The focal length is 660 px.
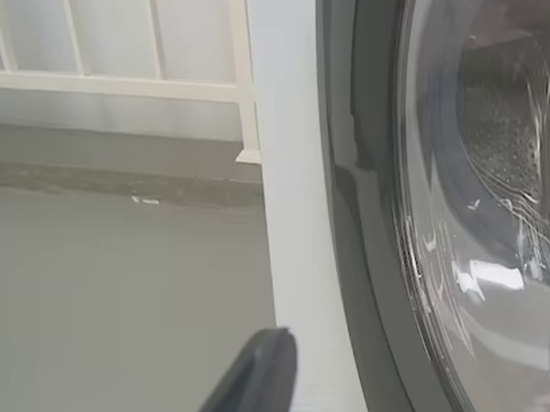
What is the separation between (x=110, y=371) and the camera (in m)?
0.949

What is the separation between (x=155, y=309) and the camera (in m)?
1.077

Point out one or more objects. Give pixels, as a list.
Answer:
- low ledge (32,162)

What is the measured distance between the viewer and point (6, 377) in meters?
0.959

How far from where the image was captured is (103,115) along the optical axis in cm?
159.9

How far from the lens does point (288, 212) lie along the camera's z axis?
1.784 ft
